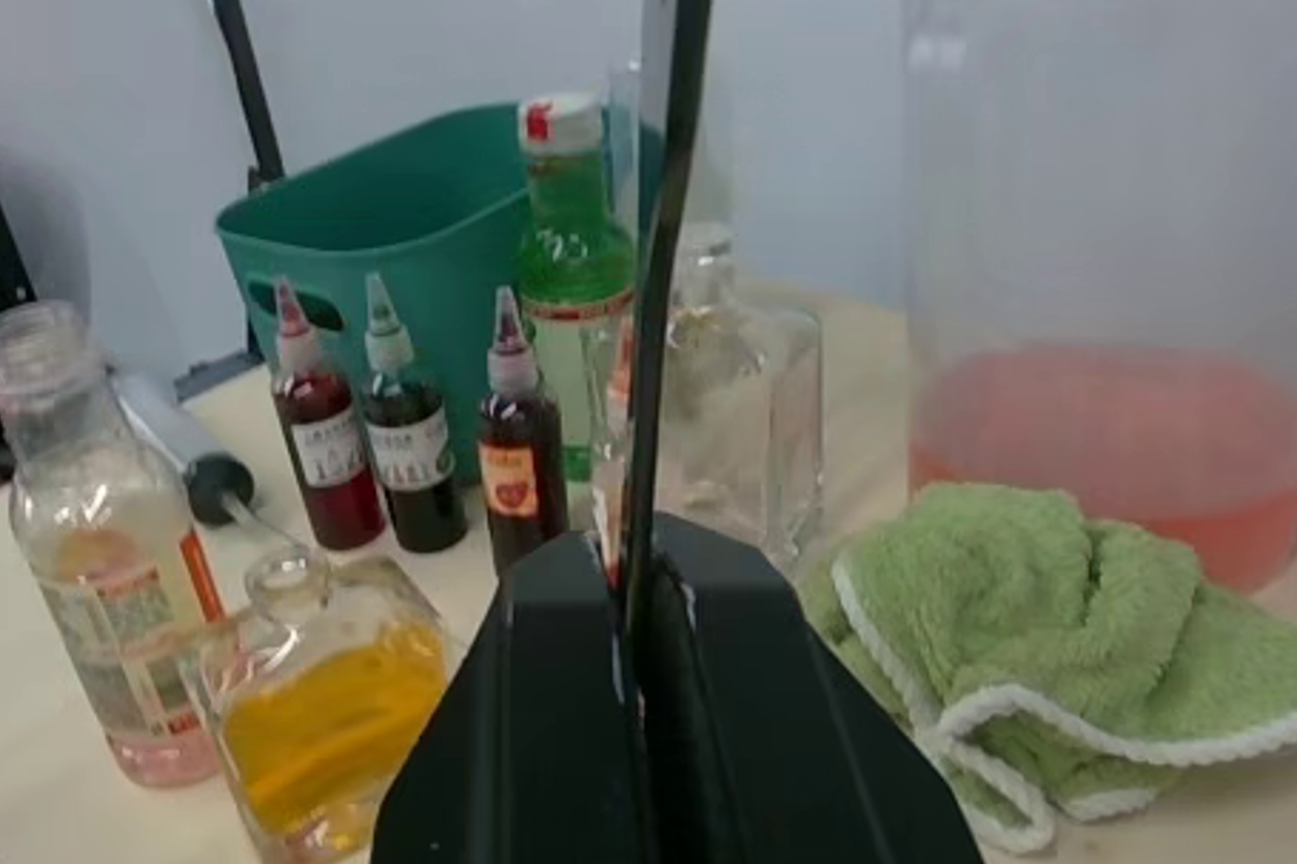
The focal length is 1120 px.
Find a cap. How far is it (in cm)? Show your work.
Location: (557, 126)
Opposite edges: (518, 129), (600, 119)
Apparent span = √((600 - 518)² + (129 - 119)²) = 83 px
Physical span ≈ 3.8 cm
Distance from the camera = focal length · physical span / apparent span = 1120 · 3.8 / 83 = 51.3 cm
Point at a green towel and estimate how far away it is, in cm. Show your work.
Location: (1058, 657)
Opposite edges: (968, 486), (1189, 765)
Apparent span = √((1189 - 968)² + (765 - 486)²) = 356 px
Physical span ≈ 12.2 cm
Distance from the camera = focal length · physical span / apparent span = 1120 · 12.2 / 356 = 38.4 cm
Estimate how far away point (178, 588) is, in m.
0.41
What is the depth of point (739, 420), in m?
0.47
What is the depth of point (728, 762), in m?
0.06
